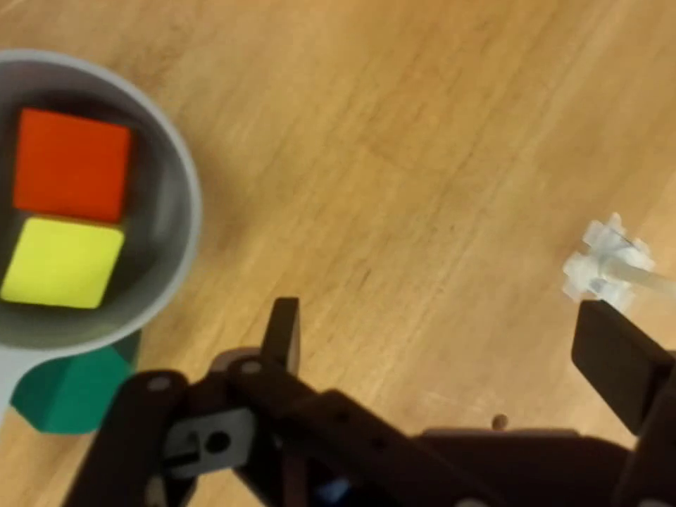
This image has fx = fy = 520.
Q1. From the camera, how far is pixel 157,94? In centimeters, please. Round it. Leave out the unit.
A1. 20

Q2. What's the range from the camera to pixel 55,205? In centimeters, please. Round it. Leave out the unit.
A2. 17

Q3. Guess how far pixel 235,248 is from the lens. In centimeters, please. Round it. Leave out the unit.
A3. 22

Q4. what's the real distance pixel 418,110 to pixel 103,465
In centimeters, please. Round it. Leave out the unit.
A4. 19

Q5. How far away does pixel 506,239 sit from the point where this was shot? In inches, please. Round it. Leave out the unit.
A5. 10

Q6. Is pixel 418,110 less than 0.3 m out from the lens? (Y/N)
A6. Y

